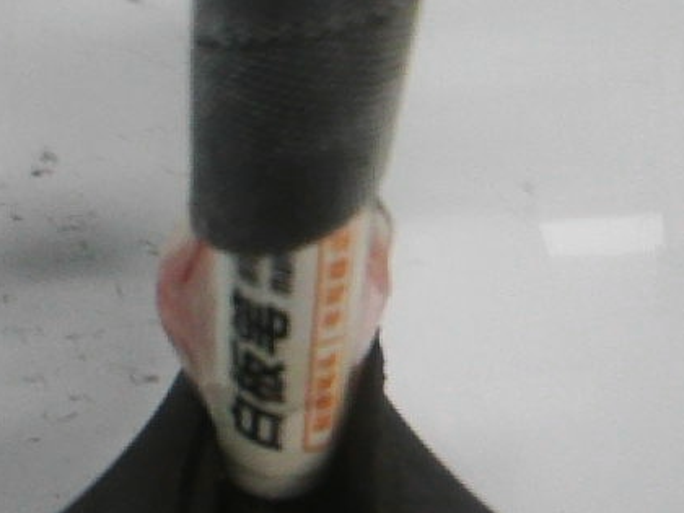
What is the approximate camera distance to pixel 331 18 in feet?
0.23

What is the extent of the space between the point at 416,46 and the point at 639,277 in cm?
8.2

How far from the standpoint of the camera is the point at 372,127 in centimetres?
9.2

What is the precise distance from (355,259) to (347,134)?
1.4 cm

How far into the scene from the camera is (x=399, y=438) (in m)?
0.10

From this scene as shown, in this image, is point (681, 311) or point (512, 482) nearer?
point (681, 311)

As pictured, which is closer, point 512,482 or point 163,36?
point 163,36

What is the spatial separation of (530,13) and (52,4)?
8.7cm

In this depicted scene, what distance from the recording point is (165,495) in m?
0.08

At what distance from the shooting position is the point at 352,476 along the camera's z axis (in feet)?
0.30

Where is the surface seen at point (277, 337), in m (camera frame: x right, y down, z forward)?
(-0.007, 0.009, 0.087)

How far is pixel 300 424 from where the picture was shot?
9.4 centimetres

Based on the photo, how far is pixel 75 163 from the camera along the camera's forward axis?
16.2 centimetres

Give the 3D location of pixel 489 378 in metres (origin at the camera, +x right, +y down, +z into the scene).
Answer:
(0.038, 0.032, 0.212)

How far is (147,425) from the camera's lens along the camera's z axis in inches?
3.94

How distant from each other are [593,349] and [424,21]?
10.1cm

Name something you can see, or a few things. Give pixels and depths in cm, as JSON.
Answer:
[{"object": "whiteboard marker", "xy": [284, 365], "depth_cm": 8.9}]

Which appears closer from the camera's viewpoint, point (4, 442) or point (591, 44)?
point (591, 44)
